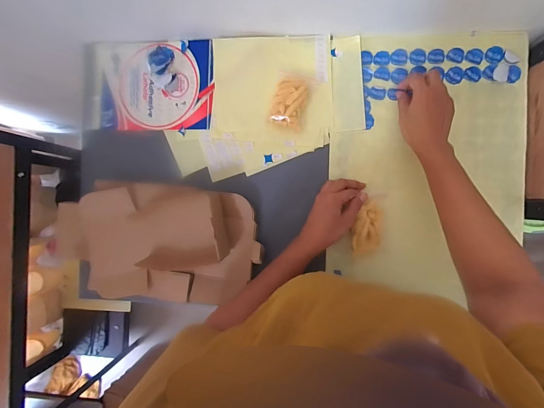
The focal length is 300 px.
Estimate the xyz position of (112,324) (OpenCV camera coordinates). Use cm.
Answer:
(-63.4, 47.8, 117.9)

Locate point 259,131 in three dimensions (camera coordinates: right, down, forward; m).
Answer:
(-0.022, -0.129, 0.528)

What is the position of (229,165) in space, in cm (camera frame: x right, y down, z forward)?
(-7.6, -6.9, 53.4)

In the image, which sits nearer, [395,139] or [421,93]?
[421,93]

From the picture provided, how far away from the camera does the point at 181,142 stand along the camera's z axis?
53.8 cm

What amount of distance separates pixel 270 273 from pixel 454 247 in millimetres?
263

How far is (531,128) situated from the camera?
20.11 inches

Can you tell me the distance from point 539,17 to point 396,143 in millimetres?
263

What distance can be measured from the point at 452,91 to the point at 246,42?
35.8cm

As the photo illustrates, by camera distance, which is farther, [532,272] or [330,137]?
[330,137]

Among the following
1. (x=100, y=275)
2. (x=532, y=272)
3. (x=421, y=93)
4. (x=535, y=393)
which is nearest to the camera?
(x=535, y=393)

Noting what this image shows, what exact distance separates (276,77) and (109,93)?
1.002 feet

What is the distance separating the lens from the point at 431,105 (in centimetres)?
43.3

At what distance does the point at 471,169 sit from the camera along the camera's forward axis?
0.49 meters

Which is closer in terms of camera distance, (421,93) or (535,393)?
(535,393)

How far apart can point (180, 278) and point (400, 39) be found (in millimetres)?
557

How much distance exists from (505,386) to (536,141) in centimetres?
46.8

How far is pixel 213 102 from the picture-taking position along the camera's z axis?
53.4cm

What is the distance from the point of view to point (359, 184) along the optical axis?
49.6 centimetres

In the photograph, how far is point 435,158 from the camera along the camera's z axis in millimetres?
427

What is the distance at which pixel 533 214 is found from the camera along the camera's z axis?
0.48 meters

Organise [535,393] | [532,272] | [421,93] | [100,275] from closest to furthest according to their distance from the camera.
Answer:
[535,393] < [532,272] < [421,93] < [100,275]

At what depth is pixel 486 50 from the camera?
0.49 m
